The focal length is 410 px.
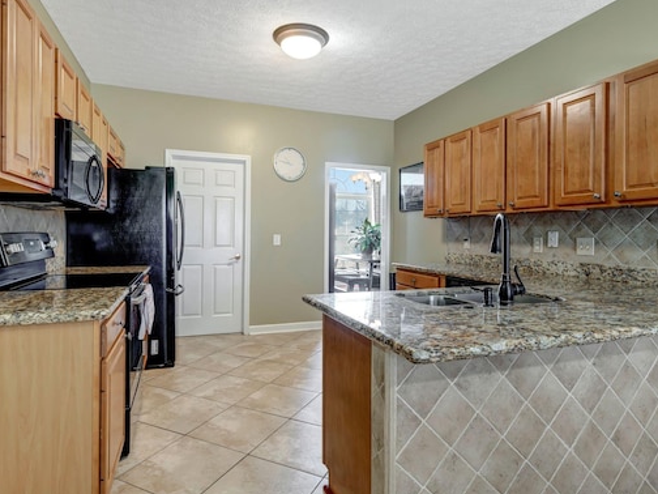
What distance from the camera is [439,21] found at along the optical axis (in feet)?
9.67

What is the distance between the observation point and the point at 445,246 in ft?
14.0

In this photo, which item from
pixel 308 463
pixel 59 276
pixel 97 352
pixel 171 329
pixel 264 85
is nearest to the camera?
pixel 97 352

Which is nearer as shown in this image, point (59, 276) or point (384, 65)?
point (59, 276)

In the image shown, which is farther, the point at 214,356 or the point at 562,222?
the point at 214,356

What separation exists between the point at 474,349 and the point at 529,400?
1.68ft

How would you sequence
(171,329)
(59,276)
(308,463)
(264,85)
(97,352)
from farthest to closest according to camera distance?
1. (264,85)
2. (171,329)
3. (59,276)
4. (308,463)
5. (97,352)

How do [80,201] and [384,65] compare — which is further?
[384,65]

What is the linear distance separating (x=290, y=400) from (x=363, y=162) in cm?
327

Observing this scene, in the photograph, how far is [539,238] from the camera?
10.4 feet

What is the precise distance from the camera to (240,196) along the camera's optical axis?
473 cm

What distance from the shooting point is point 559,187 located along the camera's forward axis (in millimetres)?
2609

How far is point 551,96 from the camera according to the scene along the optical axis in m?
3.10

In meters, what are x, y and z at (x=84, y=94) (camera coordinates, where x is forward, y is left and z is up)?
(2.61, 1.54, 0.96)

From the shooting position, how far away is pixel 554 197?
2.65 meters

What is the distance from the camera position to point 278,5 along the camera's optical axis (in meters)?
2.77

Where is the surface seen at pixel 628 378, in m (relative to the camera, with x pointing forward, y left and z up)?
(1.48, -1.10, -0.48)

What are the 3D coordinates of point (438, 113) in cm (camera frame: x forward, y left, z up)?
(448, -119, 145)

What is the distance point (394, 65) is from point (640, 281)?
256 cm

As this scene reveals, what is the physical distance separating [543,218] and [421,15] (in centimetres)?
174

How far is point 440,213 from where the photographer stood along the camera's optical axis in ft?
12.4

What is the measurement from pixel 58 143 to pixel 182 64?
6.62ft

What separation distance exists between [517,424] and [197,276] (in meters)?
3.88
